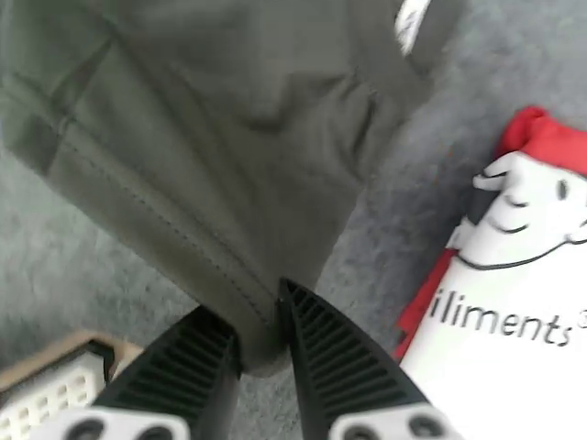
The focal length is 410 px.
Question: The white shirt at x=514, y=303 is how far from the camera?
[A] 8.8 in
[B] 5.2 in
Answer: A

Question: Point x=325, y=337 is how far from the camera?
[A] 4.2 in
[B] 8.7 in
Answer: A

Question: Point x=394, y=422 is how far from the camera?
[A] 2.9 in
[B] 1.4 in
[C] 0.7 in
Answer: A

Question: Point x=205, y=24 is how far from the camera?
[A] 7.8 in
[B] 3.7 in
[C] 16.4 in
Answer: A

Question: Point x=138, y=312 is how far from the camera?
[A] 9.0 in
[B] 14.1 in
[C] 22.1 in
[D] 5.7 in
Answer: A

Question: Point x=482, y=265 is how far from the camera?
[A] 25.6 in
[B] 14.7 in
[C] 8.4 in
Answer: C

